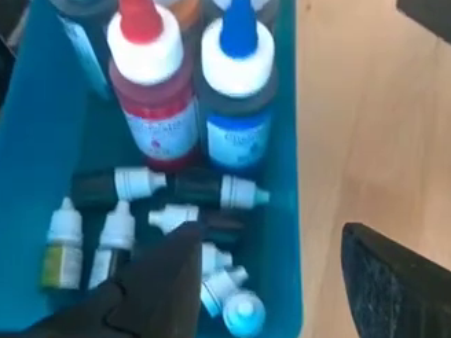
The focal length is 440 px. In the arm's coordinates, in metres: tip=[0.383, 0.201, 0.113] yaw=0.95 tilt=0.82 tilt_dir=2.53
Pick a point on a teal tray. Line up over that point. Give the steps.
Teal tray: at (11, 224)
Spot straight below the gripper: (251, 322)
Error right in the image ≈ -0.102 m
Error up in the image ≈ 0.031 m
Image right, in the arm's axes = (cos(yaw), sin(yaw)) = (cos(0.95), sin(0.95)) = (0.582, 0.813)
Image up, in the arm's axes = (-sin(yaw), cos(yaw)) = (-0.813, 0.582)
Move = error right × image right + error up × image up = -0.102 × (0.582, 0.813) + 0.031 × (-0.813, 0.582) = (-0.085, -0.065) m
Target = tip + move = (0.383, 0.201) + (-0.085, -0.065) = (0.298, 0.136) m
Distance to move = √((-0.085)² + (-0.065)²) = 0.107 m
Already lined up (within 0.02 m)? 0.107 ≥ 0.02, so no
